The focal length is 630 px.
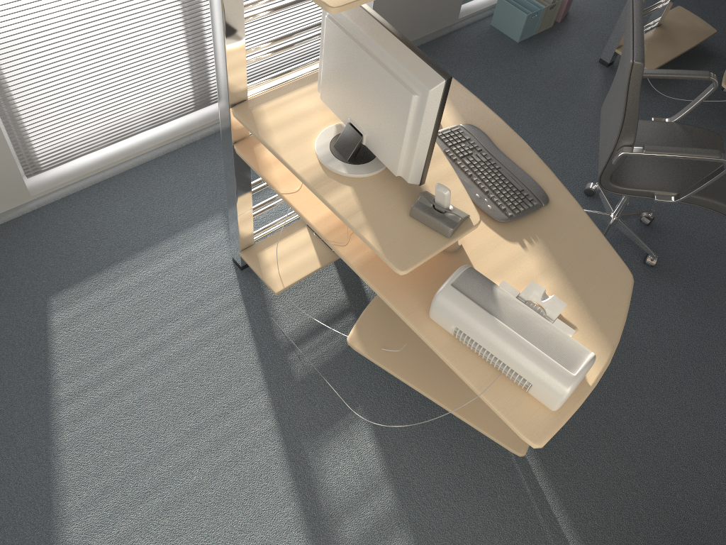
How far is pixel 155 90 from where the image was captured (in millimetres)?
2960

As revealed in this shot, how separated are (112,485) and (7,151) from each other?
4.71 feet

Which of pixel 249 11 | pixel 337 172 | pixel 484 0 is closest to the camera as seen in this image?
pixel 337 172

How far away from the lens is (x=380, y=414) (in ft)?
7.93

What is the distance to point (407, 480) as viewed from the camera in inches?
89.6

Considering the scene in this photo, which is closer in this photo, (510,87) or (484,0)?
(510,87)

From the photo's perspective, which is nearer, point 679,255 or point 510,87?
point 679,255

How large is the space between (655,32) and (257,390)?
11.5ft

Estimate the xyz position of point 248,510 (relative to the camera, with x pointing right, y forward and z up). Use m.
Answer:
(-0.39, 2.15, -0.81)

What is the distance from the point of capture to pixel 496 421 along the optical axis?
2146 mm

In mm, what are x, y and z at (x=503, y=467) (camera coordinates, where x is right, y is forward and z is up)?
(525, 2345, -726)

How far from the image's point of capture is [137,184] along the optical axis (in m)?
2.99

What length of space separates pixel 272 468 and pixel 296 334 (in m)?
0.56

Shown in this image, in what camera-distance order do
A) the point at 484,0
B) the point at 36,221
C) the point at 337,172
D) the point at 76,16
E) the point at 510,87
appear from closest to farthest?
the point at 337,172, the point at 76,16, the point at 36,221, the point at 510,87, the point at 484,0

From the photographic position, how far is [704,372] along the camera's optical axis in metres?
2.70

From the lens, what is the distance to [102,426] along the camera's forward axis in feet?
7.45

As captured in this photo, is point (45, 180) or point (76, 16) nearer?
point (76, 16)

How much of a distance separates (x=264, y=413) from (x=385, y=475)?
0.51 metres

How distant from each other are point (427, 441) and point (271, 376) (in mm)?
651

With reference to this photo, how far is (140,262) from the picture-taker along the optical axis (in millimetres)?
2724

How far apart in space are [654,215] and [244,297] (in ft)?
7.02

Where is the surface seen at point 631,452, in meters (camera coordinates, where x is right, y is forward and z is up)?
(1.04, 2.44, -0.70)

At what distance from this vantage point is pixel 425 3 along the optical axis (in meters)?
3.77
